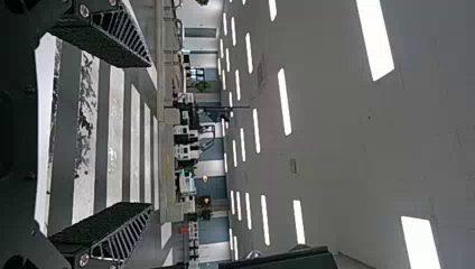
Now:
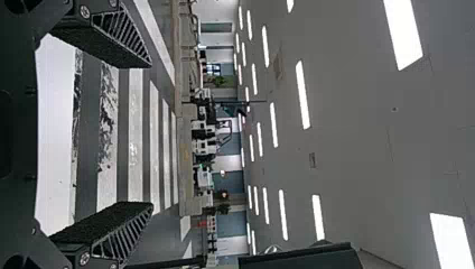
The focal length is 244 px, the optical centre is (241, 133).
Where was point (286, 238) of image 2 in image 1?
[268, 243]
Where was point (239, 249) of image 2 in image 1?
[221, 255]
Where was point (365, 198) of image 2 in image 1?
[343, 203]
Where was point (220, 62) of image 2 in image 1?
[203, 66]
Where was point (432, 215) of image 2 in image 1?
[403, 218]
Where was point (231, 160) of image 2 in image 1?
[213, 165]
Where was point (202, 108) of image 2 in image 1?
[185, 112]
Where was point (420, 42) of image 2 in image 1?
[392, 55]
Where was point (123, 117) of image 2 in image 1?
[103, 121]
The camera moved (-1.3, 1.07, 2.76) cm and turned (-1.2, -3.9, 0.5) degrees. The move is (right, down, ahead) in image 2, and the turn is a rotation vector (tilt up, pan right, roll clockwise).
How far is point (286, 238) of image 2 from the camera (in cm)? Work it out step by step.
Same point in image 1: (268, 243)
Lens distortion: small
With the camera's turn undone = (268, 243) rotated by (1.2, 3.9, -0.5) degrees = (286, 238)
Disparity in x = 286 − 286 = 0 px, too small to triangulate
Depth by eye ≈ 610.4 cm
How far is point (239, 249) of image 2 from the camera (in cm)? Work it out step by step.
Same point in image 1: (221, 255)
Lens distortion: small
With the camera's turn undone = (221, 255) rotated by (1.2, 3.9, -0.5) degrees = (239, 248)
Disparity in y = 248 − 249 = -1 px, too small to triangulate
Depth by eye ≈ 1282.8 cm
